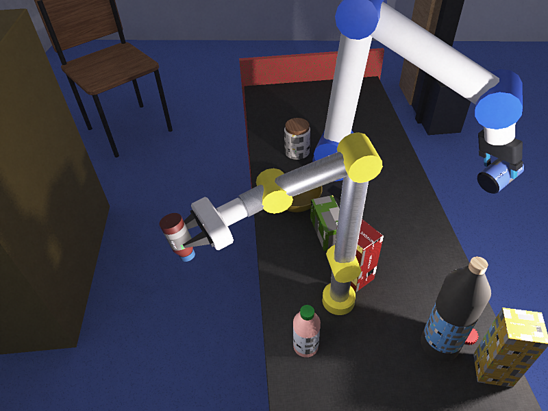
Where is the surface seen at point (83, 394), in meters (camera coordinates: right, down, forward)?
(-0.730, 0.725, 1.713)

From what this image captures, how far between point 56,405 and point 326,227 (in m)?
1.281

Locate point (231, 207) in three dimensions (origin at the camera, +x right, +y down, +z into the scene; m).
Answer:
(-0.082, 0.003, 0.860)

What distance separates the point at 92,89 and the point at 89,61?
0.331 metres

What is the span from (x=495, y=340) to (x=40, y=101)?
66.95 inches

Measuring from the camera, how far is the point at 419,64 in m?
1.105

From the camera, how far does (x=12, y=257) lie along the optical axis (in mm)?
1429

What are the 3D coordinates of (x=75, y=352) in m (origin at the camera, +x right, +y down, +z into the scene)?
(-0.813, 0.603, 1.836)

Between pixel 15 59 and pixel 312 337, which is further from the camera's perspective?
pixel 15 59

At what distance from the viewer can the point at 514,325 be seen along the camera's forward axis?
2.817 ft

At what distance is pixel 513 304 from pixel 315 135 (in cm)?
115.3

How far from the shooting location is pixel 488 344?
942mm

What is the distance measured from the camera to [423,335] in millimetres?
1030

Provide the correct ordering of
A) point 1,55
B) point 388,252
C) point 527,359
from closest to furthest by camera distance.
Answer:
point 527,359
point 388,252
point 1,55

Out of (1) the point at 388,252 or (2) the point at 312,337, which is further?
(1) the point at 388,252

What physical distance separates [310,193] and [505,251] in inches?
49.47

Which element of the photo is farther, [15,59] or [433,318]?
[15,59]

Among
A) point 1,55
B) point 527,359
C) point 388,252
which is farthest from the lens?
point 1,55

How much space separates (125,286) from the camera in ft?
6.741

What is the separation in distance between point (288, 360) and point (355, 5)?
2.761ft

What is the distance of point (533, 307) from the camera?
1.912 meters

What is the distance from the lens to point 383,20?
107.1 cm

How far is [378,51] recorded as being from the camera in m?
1.818
